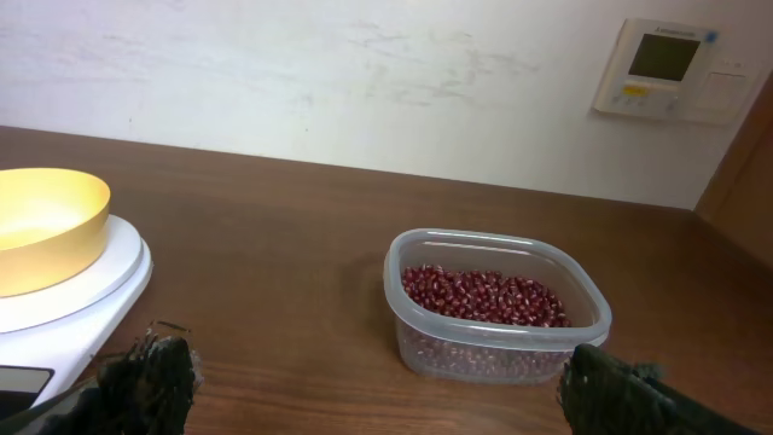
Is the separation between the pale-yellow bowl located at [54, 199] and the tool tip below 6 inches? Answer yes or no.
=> no
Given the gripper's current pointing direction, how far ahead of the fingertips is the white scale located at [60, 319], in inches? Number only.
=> 5.5
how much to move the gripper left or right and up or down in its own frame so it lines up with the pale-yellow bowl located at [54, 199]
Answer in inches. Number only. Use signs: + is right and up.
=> [-10.8, -2.0]
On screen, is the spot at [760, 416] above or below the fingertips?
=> below
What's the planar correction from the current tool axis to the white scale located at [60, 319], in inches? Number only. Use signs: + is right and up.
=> [-8.7, -4.1]
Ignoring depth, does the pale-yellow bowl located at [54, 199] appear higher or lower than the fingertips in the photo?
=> higher
